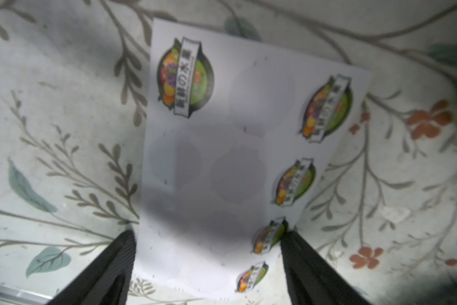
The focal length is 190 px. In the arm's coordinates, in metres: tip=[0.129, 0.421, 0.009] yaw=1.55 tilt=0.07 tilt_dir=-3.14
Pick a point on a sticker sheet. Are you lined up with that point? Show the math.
Sticker sheet: at (211, 237)
Going straight down, the gripper lands at: (212, 242)
Gap right in the picture ≈ 0.000 m
Gap up in the picture ≈ 0.010 m
Picture right, in the arm's axes = (cos(yaw), sin(yaw)) = (cos(1.55), sin(1.55)) = (0.021, 1.000)
Picture up, in the arm's axes = (-sin(yaw), cos(yaw)) = (-1.000, 0.021)
Move = gap right * picture right + gap up * picture up = 0.000 * (0.021, 1.000) + 0.010 * (-1.000, 0.021) = (-0.010, 0.000) m
Goal = tip + move = (0.129, 0.421) + (-0.010, 0.000) = (0.119, 0.421) m
Length of the move = sqrt((-0.010)^2 + 0.000^2) = 0.010 m
Lined up (within 0.02 m)? 0.010 < 0.02, so yes
